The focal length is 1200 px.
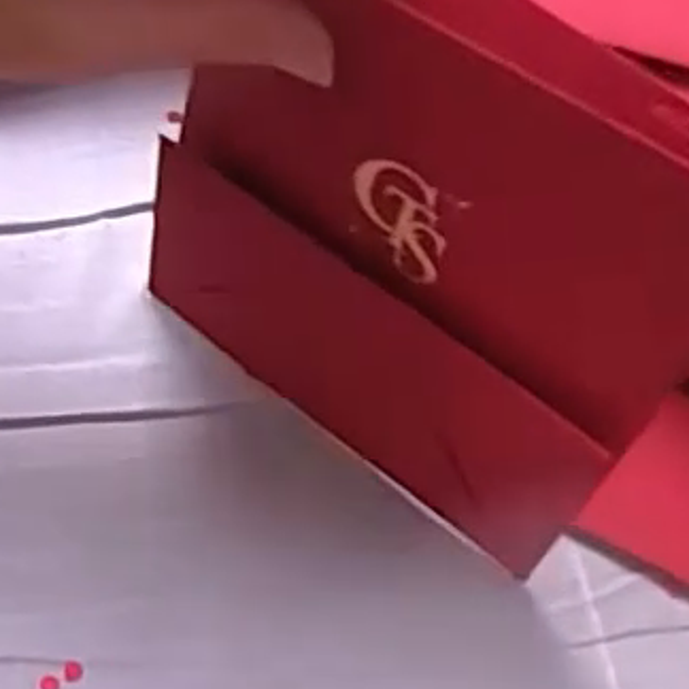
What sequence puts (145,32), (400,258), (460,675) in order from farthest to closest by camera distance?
(460,675) > (400,258) > (145,32)

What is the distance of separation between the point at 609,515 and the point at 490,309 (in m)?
0.09

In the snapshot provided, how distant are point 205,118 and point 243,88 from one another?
0.059 feet

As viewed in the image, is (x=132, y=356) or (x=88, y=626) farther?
(x=132, y=356)

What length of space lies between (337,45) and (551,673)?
17.5 cm

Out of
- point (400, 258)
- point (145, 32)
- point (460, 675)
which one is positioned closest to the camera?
point (145, 32)

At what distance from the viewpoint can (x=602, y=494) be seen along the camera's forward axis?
34.4cm

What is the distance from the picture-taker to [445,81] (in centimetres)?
24.9

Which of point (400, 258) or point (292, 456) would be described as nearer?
point (400, 258)

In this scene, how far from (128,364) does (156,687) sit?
0.314 ft

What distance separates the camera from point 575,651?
12.97 inches

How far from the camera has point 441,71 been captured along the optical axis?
0.811 feet

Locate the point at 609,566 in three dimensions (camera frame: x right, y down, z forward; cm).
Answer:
(7.2, 6.1, 34.1)

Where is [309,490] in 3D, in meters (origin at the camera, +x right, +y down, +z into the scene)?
(-0.010, 0.041, 0.341)

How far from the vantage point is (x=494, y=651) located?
0.33m

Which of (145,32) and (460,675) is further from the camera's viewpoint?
(460,675)

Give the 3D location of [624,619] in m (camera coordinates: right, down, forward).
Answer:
(0.075, 0.075, 0.335)

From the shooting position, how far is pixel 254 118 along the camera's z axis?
285 mm

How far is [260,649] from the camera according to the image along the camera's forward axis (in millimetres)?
317

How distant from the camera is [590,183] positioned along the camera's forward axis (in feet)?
0.82

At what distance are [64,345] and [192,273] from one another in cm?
4.5

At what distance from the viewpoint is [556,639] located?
1.083 ft

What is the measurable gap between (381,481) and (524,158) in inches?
4.83
